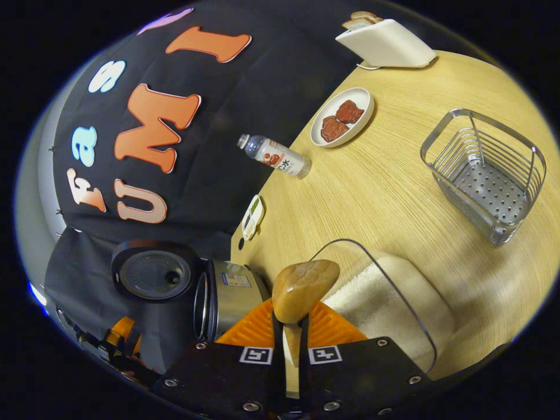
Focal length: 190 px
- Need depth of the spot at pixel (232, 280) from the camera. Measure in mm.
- Roughly 352 mm from the viewpoint.
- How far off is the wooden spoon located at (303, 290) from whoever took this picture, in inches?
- The camera is 3.5 in from the wooden spoon located at (303, 290).
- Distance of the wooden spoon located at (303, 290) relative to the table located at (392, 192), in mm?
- Around 219 mm, point to point.
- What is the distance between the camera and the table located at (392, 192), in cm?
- It's about 23.2 cm away.
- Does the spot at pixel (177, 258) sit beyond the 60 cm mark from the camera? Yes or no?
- No
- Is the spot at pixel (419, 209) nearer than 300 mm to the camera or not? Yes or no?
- Yes
